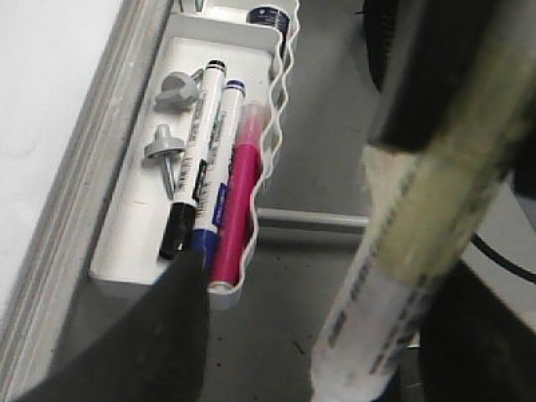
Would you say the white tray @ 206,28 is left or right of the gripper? I'm going with left.
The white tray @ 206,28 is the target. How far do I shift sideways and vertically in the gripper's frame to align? Go 7.2 centimetres left and 3.5 centimetres down.
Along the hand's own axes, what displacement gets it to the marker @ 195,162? It's 6.9 centimetres left, 9.7 centimetres down and 26.7 centimetres forward in the gripper's frame.
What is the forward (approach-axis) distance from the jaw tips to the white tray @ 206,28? About 35.8 centimetres along the axis.
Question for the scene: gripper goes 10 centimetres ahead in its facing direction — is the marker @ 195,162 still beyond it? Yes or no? Yes.
